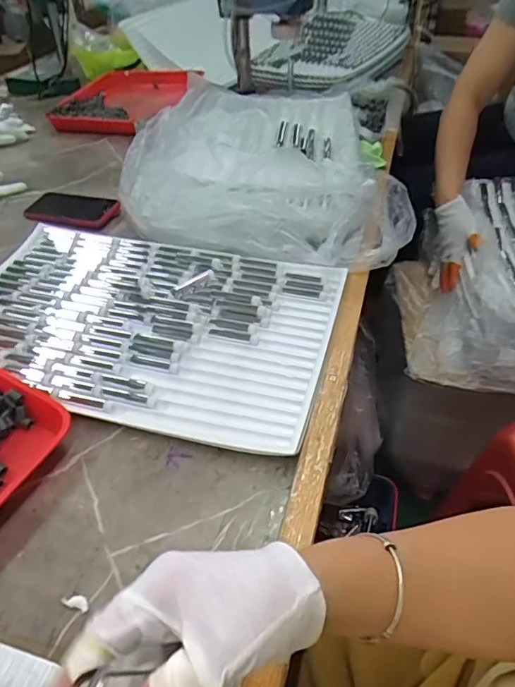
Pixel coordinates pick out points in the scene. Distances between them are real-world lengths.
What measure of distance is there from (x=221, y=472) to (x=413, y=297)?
0.66m

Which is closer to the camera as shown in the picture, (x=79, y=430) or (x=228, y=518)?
(x=228, y=518)

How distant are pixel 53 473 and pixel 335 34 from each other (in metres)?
1.45

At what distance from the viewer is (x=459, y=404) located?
2.908 ft

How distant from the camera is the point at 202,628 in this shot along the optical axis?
23.1 cm

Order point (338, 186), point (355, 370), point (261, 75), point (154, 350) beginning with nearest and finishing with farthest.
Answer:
point (154, 350) < point (338, 186) < point (355, 370) < point (261, 75)

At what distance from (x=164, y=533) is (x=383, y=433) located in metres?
0.69

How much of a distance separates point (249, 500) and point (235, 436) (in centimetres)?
6.2

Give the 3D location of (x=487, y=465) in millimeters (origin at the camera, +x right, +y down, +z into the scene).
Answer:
(370, 196, 799)

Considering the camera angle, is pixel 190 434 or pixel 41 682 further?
pixel 190 434

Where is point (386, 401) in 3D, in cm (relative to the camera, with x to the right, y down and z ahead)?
(24.7, 11.1, 94.4)

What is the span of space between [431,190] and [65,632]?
3.570 feet

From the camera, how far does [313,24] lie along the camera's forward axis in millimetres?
1480

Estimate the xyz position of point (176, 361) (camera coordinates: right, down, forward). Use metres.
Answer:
(-0.093, 0.021, 0.570)

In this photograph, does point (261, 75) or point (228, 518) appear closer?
point (228, 518)

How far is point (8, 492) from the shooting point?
1.510 ft

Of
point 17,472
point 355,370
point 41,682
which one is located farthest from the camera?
point 355,370

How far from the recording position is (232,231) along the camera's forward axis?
0.73 meters

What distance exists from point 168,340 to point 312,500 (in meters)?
0.26

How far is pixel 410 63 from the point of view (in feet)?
5.26

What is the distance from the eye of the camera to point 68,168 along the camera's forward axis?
3.419ft

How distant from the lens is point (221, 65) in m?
1.19

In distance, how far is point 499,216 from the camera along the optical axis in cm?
97.4
